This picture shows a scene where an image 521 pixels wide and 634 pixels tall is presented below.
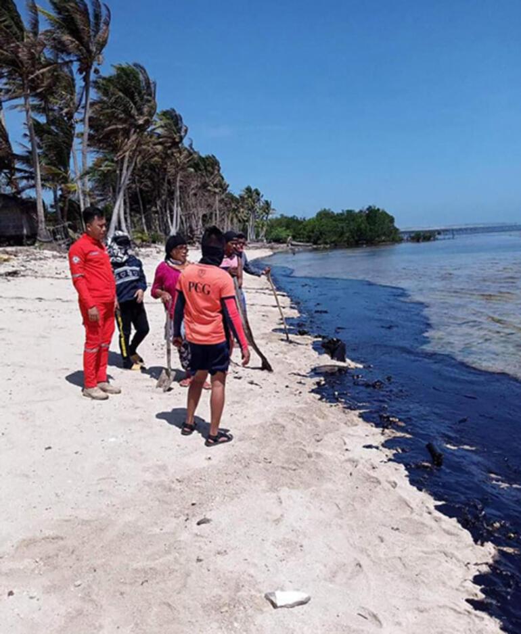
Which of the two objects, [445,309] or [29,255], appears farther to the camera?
[29,255]

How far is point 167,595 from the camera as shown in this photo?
2584 millimetres

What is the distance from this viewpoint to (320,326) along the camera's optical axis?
45.4 ft

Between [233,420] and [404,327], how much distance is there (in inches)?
376

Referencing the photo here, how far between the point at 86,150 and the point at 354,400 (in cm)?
2771

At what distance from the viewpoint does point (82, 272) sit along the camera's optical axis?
507 centimetres

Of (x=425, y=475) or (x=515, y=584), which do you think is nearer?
(x=515, y=584)

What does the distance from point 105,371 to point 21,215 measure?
29516 millimetres

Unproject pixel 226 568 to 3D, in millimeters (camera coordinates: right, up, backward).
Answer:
(-203, -1494, -2824)

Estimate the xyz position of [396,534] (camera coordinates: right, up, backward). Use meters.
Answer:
(0.98, -1.58, -3.45)

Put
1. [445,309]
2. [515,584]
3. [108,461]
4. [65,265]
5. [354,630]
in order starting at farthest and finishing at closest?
[65,265], [445,309], [108,461], [515,584], [354,630]

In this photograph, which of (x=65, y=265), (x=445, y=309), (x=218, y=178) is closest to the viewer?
(x=445, y=309)

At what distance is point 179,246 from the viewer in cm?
590

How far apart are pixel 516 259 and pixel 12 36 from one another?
40919 millimetres

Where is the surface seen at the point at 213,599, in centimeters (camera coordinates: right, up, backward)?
(-25, -153, -258)

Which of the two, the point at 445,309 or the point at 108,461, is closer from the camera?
the point at 108,461

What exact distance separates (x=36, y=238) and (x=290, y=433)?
26.8 metres

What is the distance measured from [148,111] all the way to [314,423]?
30.5 metres

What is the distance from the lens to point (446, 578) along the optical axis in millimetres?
3041

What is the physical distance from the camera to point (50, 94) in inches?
1172

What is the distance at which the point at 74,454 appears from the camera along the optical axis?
4.04 metres

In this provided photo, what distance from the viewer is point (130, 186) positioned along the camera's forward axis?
160 feet

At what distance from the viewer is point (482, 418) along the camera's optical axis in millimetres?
6461
